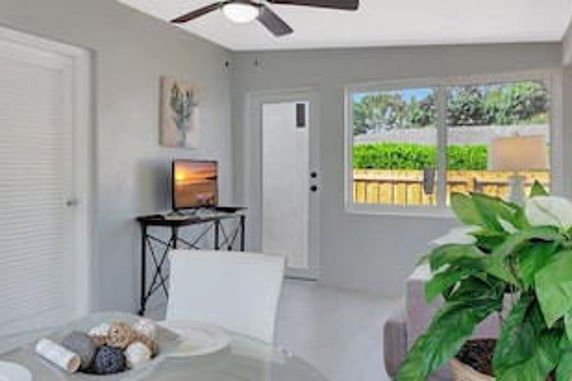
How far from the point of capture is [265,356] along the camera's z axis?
76.2 inches

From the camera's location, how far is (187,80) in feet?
16.6

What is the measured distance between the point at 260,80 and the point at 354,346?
3015mm

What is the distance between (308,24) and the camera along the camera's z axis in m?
4.66

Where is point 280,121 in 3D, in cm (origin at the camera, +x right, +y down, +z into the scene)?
(-9, -74, 596)

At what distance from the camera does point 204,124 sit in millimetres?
5411

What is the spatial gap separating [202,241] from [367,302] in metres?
1.58

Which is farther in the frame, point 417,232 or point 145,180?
point 417,232

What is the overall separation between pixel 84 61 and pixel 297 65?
8.19 feet

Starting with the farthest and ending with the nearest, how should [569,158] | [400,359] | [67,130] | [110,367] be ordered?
1. [569,158]
2. [67,130]
3. [400,359]
4. [110,367]

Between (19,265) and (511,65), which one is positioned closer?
(19,265)

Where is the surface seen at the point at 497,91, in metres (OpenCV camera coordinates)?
(1.85, -0.91, 5.40)

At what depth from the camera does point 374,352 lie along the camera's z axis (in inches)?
152

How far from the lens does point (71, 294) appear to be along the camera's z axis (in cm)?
391

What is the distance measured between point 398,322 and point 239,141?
3.15m

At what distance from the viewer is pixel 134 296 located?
14.4ft

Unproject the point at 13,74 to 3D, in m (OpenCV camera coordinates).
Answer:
(-1.76, -0.75, 3.34)

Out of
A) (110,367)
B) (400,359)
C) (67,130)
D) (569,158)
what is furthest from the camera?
(569,158)

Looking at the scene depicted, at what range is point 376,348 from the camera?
396cm

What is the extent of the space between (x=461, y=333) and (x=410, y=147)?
4.63m

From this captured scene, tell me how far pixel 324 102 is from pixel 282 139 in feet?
1.99

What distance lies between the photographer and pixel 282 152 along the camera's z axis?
5999 millimetres

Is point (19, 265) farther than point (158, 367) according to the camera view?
Yes
